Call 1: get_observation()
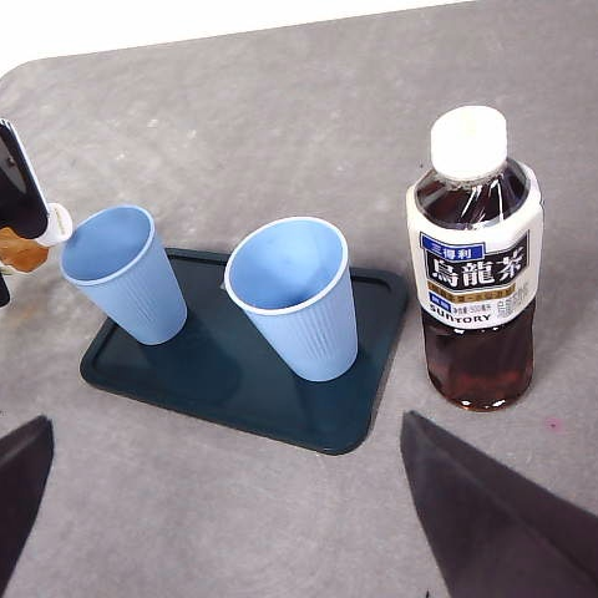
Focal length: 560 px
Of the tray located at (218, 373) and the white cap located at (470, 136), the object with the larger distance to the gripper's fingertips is the tray.
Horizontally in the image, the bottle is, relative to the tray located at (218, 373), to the right.
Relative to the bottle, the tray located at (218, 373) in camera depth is farther.
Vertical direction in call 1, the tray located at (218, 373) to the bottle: up.
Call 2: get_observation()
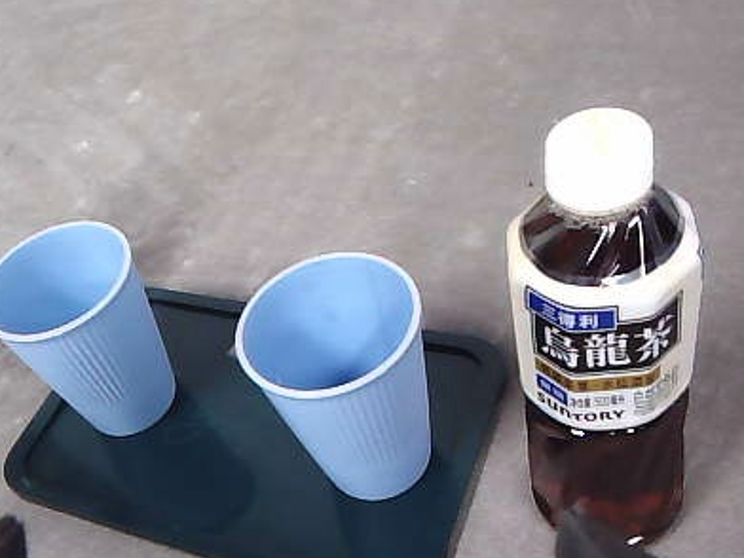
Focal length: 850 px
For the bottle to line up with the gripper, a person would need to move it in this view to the left.
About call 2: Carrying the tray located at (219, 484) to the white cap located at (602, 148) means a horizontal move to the right in the frame.
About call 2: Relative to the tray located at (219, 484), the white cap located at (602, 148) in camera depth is closer.
